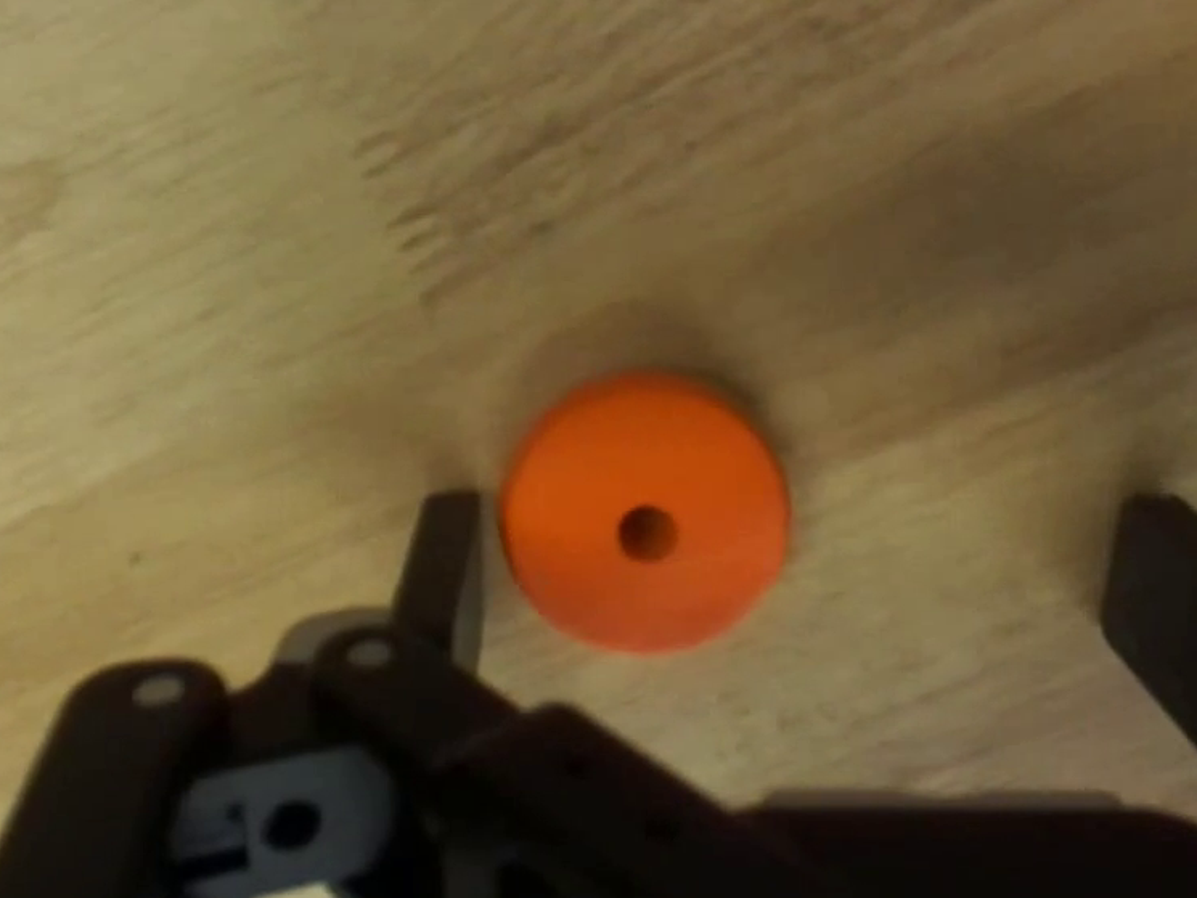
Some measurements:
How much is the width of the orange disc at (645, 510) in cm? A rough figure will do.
4 cm
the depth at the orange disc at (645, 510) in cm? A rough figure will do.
15 cm
